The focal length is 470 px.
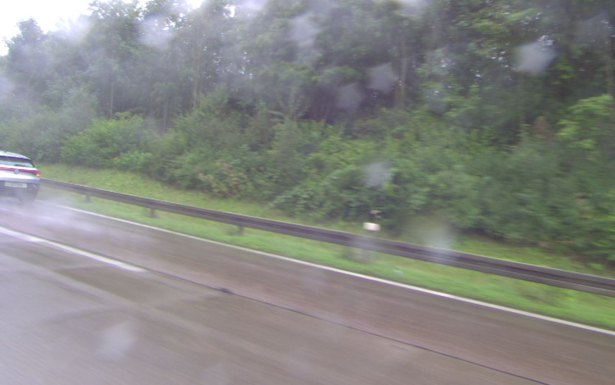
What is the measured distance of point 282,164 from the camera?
736 inches

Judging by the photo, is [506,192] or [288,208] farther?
[288,208]

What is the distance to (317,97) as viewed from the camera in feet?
82.9

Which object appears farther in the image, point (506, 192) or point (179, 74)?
point (179, 74)

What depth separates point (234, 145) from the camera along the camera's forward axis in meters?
22.3

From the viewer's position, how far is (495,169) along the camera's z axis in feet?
49.5

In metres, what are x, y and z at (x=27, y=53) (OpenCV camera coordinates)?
(-22.04, -10.52, 38.56)

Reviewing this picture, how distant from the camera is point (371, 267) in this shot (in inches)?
412

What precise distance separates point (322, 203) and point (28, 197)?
945 centimetres

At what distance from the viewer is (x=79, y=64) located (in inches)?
1580

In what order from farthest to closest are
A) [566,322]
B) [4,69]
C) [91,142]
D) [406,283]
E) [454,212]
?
[4,69] > [91,142] > [454,212] > [406,283] > [566,322]

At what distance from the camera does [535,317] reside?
308 inches

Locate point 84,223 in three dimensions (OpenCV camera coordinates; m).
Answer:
(-5.60, 0.75, 12.15)

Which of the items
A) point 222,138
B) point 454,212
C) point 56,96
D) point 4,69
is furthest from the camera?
point 4,69

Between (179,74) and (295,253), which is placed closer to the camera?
(295,253)

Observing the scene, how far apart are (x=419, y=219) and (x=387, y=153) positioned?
2940 millimetres

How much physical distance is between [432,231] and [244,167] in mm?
9015

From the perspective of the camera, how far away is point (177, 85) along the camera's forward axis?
43.9 m

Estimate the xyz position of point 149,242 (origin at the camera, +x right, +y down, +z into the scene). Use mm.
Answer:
(-3447, 1064, 10503)

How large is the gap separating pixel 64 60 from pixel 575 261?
1531 inches

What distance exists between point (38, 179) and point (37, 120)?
1970cm

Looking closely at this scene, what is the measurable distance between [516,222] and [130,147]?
21.5 m

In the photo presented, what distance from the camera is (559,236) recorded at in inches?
514
